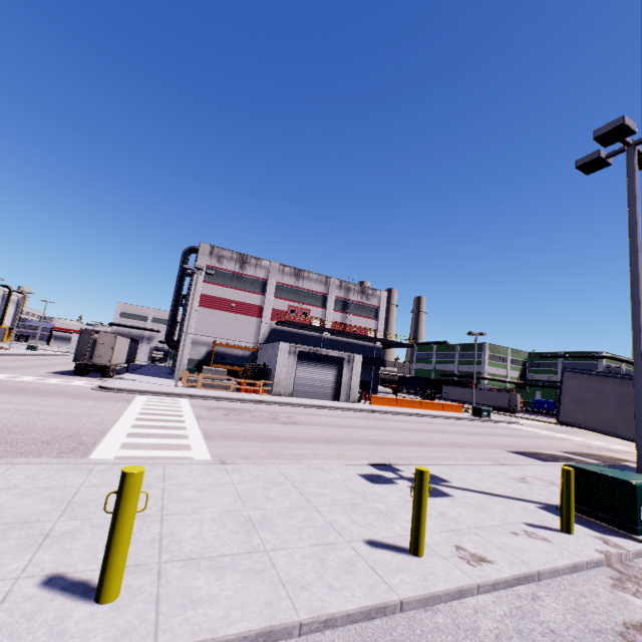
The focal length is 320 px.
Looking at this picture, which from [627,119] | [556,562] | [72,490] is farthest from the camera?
[627,119]

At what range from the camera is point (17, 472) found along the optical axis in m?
5.74

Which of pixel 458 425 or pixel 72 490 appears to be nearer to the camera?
pixel 72 490

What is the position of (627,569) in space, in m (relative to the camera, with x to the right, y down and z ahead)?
(5.12, 4.15, 5.36)

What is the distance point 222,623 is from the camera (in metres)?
3.01

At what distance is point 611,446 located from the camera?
24875 mm

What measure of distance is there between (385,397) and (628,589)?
2934 centimetres

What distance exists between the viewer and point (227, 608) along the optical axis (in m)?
3.20

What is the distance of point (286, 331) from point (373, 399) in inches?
508

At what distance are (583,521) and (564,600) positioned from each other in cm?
367

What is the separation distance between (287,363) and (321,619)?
26.7 metres

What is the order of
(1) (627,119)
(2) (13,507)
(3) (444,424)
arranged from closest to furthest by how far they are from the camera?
(2) (13,507) < (1) (627,119) < (3) (444,424)

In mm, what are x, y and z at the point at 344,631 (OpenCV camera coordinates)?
(241, 3179, 3287)

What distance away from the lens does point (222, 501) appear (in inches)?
223

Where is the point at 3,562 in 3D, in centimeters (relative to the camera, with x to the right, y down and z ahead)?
(-341, 259, 345)

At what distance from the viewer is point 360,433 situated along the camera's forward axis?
53.0ft

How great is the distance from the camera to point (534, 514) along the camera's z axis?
7008mm

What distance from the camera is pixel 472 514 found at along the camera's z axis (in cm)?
655

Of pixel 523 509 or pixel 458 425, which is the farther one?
pixel 458 425

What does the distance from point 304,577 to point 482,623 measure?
208cm

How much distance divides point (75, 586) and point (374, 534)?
3917 millimetres

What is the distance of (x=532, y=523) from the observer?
6473 mm

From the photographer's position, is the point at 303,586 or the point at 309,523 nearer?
the point at 303,586
